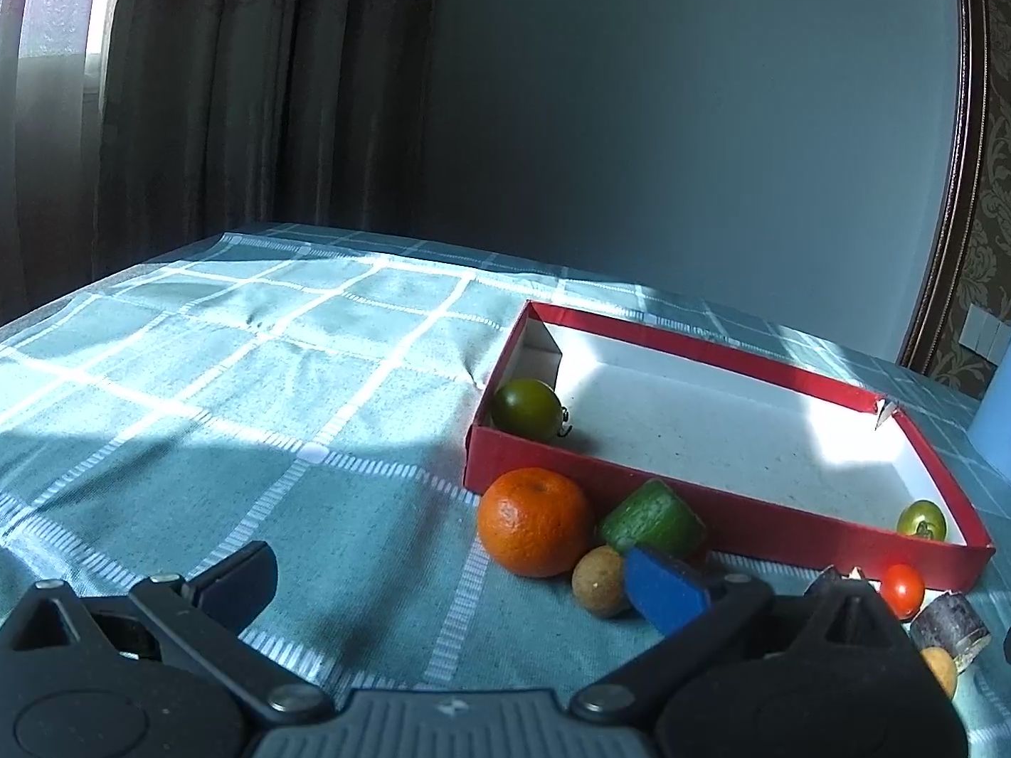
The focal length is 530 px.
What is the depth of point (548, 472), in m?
0.201
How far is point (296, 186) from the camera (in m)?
0.934
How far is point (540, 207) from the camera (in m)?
1.166
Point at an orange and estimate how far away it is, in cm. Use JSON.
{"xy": [536, 517], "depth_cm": 18.1}
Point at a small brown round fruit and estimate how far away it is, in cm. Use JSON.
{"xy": [599, 574], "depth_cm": 17.2}
